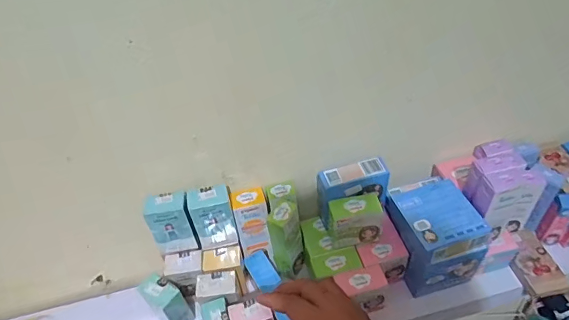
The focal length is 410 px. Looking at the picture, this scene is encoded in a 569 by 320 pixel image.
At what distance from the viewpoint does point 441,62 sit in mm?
588

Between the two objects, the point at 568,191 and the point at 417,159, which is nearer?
the point at 568,191

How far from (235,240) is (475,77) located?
1.293 ft

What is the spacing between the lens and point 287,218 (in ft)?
1.611

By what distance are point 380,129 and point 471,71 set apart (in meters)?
0.149

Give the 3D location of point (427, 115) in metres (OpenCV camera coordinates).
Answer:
(0.216, -0.067, 0.620)

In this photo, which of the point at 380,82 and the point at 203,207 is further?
the point at 380,82

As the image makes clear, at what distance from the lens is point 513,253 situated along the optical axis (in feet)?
1.806

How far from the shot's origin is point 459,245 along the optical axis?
47.5 centimetres

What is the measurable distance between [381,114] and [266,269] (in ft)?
0.952

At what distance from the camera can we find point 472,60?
56.4 cm

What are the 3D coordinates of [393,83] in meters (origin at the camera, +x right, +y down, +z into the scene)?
(0.165, -0.116, 0.622)

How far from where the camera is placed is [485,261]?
0.540m

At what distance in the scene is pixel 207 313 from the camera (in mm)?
466

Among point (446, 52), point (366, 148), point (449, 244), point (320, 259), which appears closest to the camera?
point (449, 244)

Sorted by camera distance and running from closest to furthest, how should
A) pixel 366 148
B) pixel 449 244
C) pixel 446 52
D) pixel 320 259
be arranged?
pixel 449 244 → pixel 320 259 → pixel 446 52 → pixel 366 148

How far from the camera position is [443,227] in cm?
48.2

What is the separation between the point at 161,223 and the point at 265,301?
15.3 centimetres

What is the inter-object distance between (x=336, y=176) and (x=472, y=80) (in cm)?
24.6

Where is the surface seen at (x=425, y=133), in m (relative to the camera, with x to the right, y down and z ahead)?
(0.214, -0.040, 0.627)

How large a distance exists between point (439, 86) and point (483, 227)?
222mm

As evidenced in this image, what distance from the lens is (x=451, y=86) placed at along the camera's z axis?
58.9cm

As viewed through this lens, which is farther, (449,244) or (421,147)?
(421,147)
